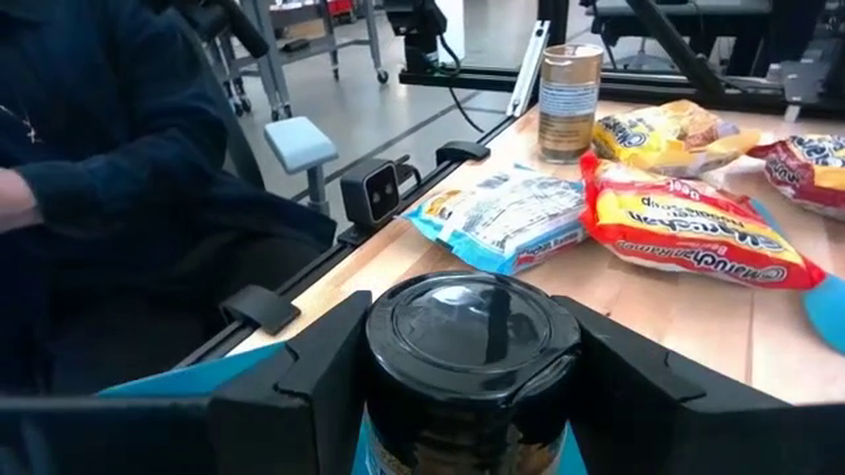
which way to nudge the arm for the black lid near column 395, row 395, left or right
Left.
